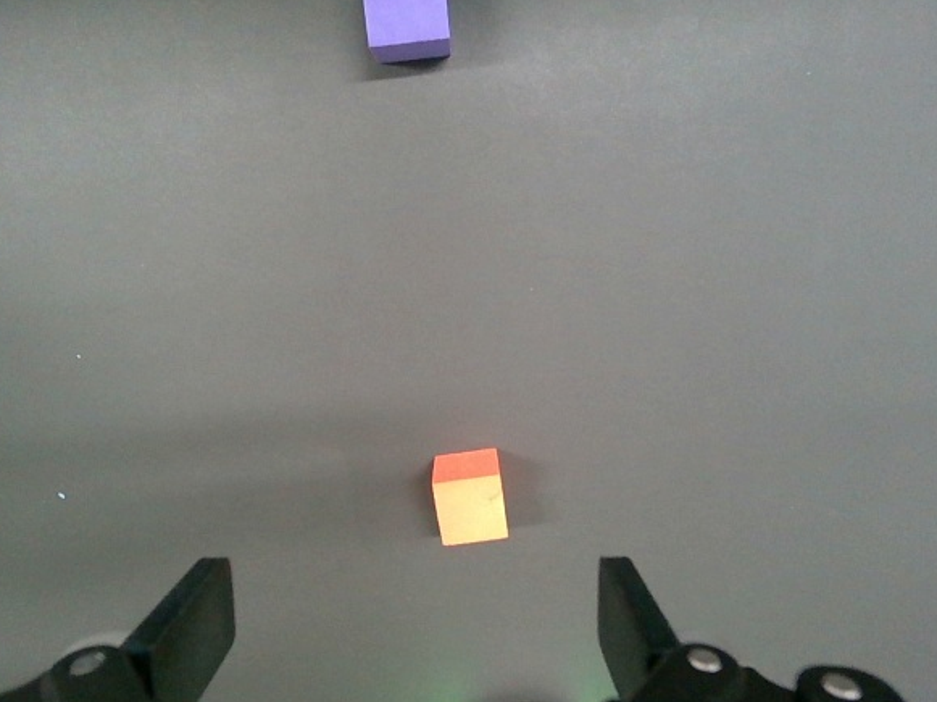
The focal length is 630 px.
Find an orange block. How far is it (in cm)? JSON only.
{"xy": [466, 478], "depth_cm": 55.2}
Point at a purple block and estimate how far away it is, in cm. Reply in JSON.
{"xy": [405, 0], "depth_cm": 45.7}
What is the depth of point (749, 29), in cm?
50.2
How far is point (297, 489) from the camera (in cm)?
61.7
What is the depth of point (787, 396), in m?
0.578
